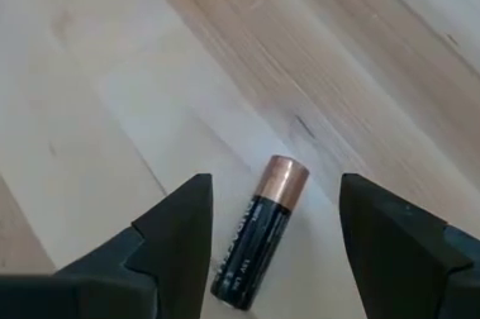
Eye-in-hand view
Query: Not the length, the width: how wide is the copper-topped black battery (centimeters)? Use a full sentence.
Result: To fit around the copper-topped black battery, the fingers should spread 1.4 centimetres.
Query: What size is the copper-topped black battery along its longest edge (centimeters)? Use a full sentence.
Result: The physical length of the copper-topped black battery comes to roughly 5.0 centimetres.
